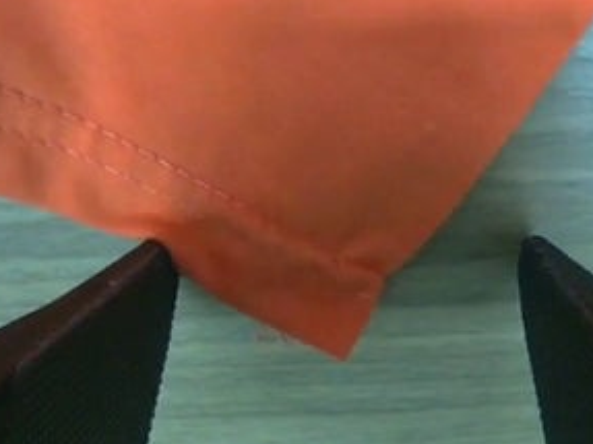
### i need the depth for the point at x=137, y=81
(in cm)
About 13.6 cm

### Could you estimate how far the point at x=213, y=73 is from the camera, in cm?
About 13.3 cm

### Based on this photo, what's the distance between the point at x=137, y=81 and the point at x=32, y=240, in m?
About 0.042 m

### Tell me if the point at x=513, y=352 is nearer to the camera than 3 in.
No

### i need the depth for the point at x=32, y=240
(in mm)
About 158 mm

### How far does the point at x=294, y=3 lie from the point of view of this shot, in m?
About 0.124 m

